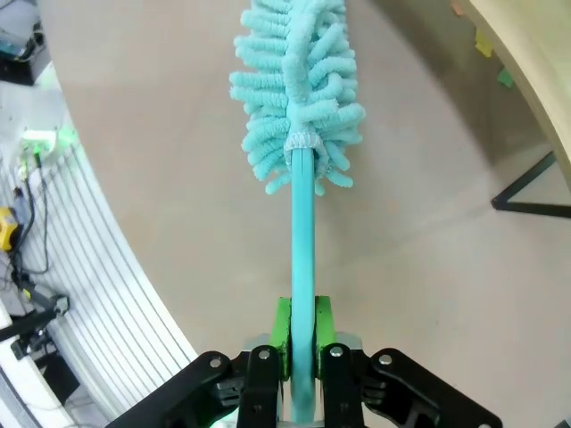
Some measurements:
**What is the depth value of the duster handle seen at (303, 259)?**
12.8 centimeters.

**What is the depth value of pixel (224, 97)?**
34.4 centimeters.

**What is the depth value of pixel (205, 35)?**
34.0 centimeters.

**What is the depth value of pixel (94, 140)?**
38.4 centimeters.

